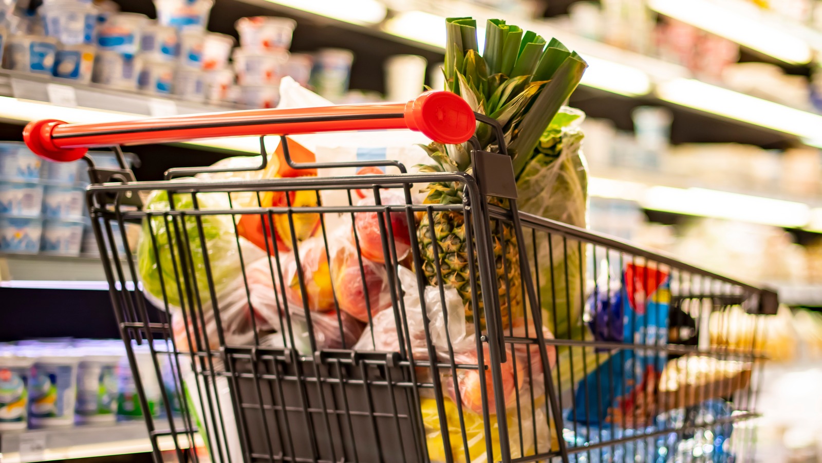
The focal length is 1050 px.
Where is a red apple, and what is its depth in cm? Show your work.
Pixel: (373, 228)
Endpoints: (380, 263), (384, 190)
Span in pixels = sqrt((384 - 380)^2 + (263 - 190)^2) = 73 px
Physical span: about 7.6 cm
Distance = focal length * physical span / span in pixels = 1050 * 7.6 / 73 = 109.3 cm
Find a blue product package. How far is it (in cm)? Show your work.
Pixel: (628, 364)
Endpoints: (603, 425), (657, 268)
Span in pixels = sqrt((657 - 603)^2 + (425 - 268)^2) = 166 px
Physical span: about 22.2 cm
Distance = focal length * physical span / span in pixels = 1050 * 22.2 / 166 = 140.4 cm
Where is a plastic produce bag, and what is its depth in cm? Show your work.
Pixel: (565, 205)
Endpoints: (561, 109), (568, 390)
Span in pixels = sqrt((568 - 561)^2 + (390 - 109)^2) = 281 px
Physical span: about 34.5 cm
Distance = focal length * physical span / span in pixels = 1050 * 34.5 / 281 = 128.9 cm
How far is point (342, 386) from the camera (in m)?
1.08
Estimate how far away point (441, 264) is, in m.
1.05
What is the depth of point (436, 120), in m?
0.92
